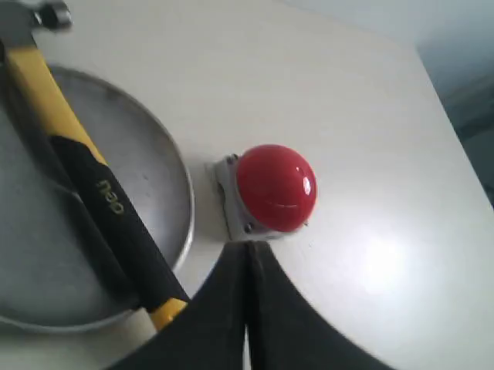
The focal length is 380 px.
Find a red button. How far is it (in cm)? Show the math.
Position in the image: (275, 179)
Endpoints: (276, 145), (276, 230)
Span in pixels = 230 - 145 = 85 px
True span ≈ 8.2 cm
Distance from the camera = focal length · true span / span in pixels = 380 · 8.2 / 85 = 36.7 cm
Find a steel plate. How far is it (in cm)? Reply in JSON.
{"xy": [64, 283], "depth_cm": 27.5}
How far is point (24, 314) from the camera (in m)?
0.251
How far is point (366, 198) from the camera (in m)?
0.541
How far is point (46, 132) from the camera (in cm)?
28.6
